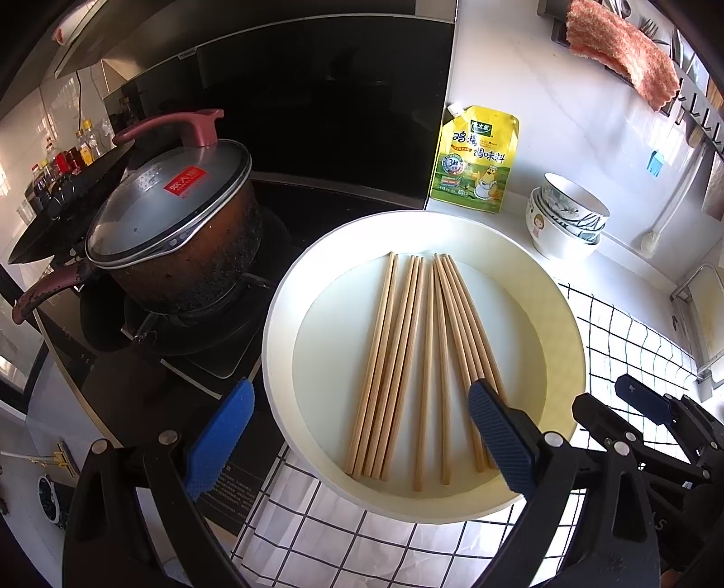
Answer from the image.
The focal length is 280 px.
Tell which is farther away: the point at (315, 302) or the point at (358, 410). The point at (315, 302).
Tell which is farther away: the point at (178, 195) or the point at (532, 260). The point at (532, 260).
Find the distance between the point at (516, 280) and the camera. About 279 millimetres.
